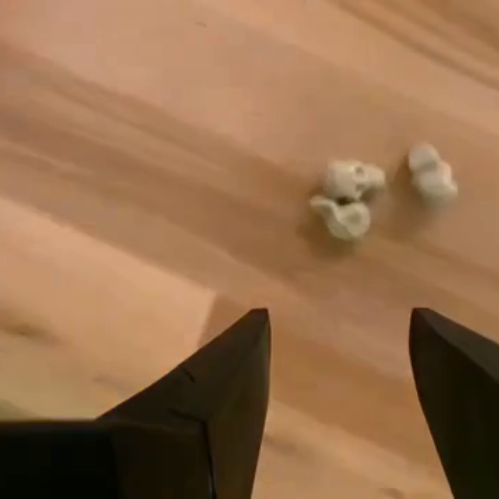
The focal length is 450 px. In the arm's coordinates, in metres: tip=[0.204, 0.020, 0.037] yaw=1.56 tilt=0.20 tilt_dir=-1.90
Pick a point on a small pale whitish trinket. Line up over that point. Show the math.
Small pale whitish trinket: at (345, 216)
Going straight down, the gripper lands at: (360, 264)
Gap right in the image ≈ -0.005 m
Gap up in the image ≈ 0.016 m
Image right, in the arm's axes = (cos(yaw), sin(yaw)) = (cos(1.56), sin(1.56)) = (0.011, 1.000)
Image up, in the arm's axes = (-sin(yaw), cos(yaw)) = (-1.000, 0.011)
Move = gap right · image right + gap up · image up = -0.005 · (0.011, 1.000) + 0.016 · (-1.000, 0.011) = (-0.016, -0.005) m
Target = tip + move = (0.204, 0.020) + (-0.016, -0.005) = (0.188, 0.015) m
Length of the move = √((-0.016)² + (-0.005)²) = 0.017 m
Lined up before the move (within 0.02 m)? 0.017 < 0.02, so yes
